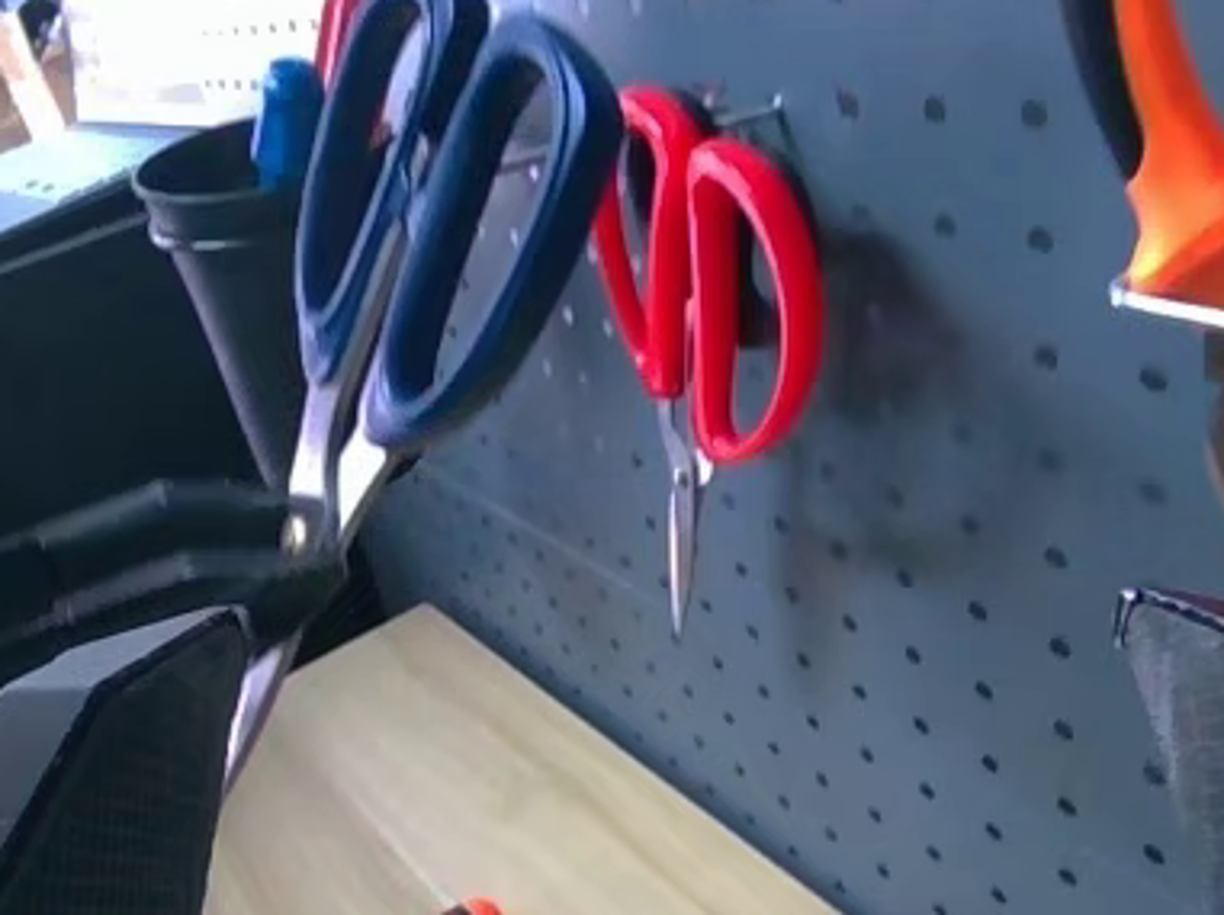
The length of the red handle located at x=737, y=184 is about 65 millimetres.
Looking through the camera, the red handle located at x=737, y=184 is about 254 millimetres away.
